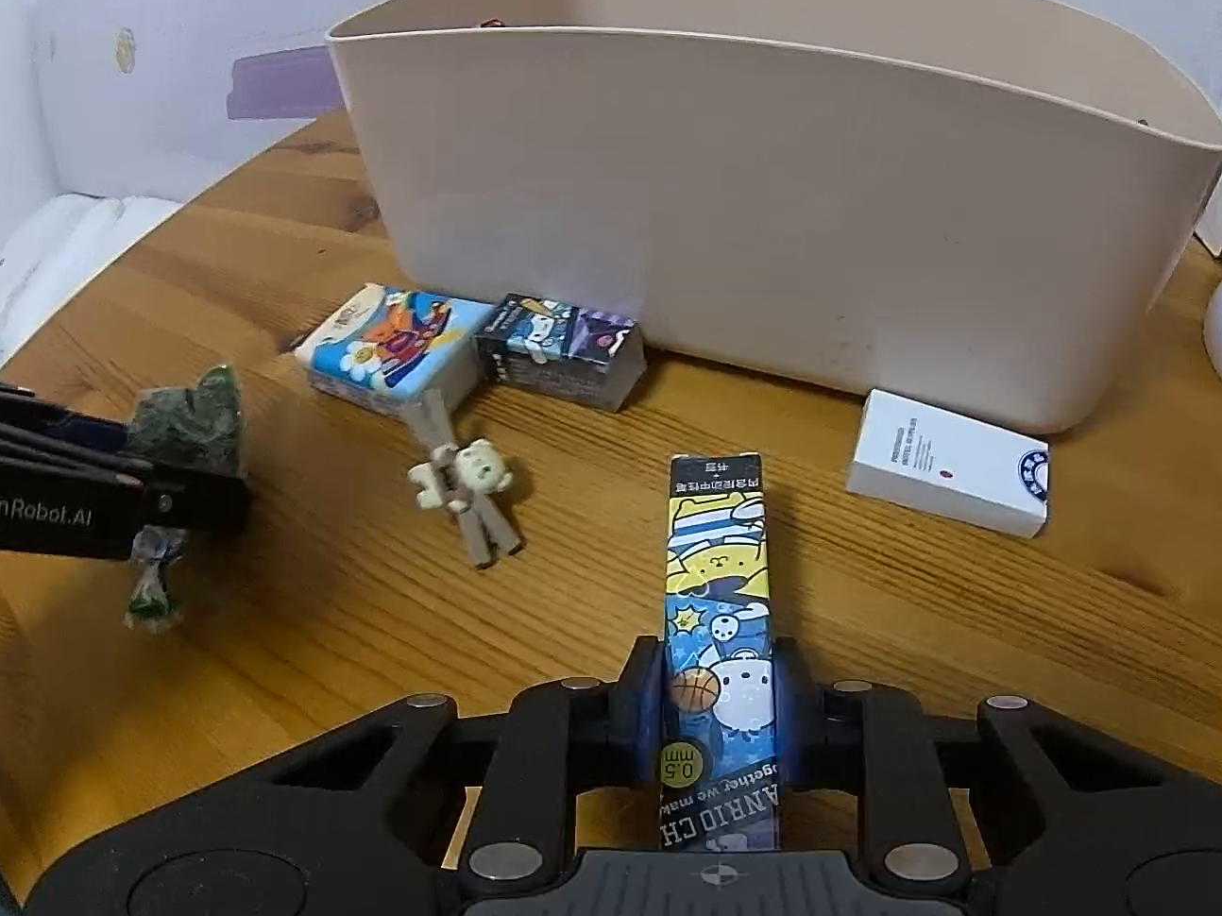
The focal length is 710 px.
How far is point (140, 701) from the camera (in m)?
0.151
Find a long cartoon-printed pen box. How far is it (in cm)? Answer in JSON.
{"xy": [721, 584], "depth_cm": 13.8}
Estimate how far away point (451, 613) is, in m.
0.177
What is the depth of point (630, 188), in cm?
17.8
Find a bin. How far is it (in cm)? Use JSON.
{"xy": [782, 207], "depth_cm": 16.9}
